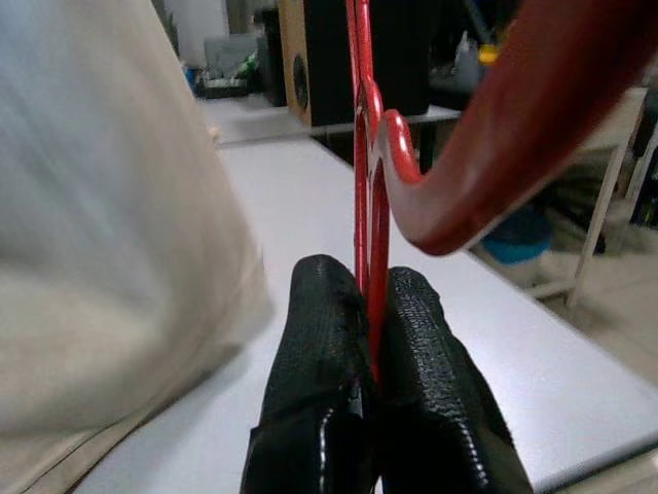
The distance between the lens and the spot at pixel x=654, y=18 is 0.036 m.
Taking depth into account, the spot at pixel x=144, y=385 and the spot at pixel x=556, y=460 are 0.228 m apart.
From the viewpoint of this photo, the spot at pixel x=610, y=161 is 1.185 m away.
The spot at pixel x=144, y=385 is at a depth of 0.234 m.
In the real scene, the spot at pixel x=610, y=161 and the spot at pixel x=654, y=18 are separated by 1.410 m, point to point.
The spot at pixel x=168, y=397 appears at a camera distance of 0.244 m.
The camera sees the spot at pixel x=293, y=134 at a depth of 0.835 m.
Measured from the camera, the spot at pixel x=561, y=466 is 0.213 m away.
